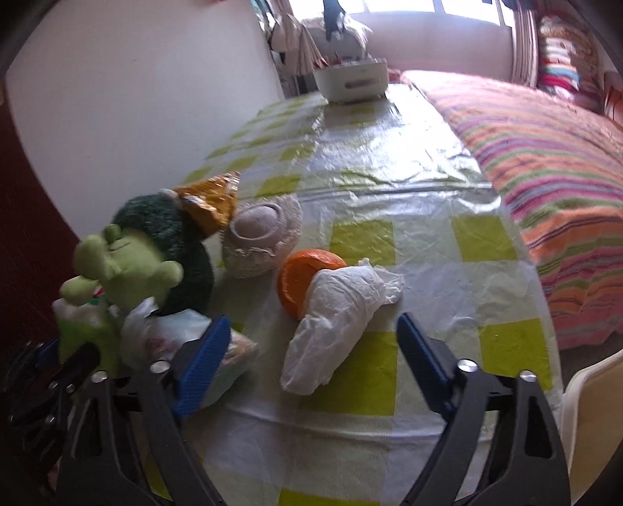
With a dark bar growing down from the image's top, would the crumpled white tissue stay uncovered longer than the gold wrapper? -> yes
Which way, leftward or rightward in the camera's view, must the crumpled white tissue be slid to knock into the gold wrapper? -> leftward
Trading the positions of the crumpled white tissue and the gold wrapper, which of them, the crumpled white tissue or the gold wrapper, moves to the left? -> the crumpled white tissue
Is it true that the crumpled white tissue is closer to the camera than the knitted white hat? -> yes
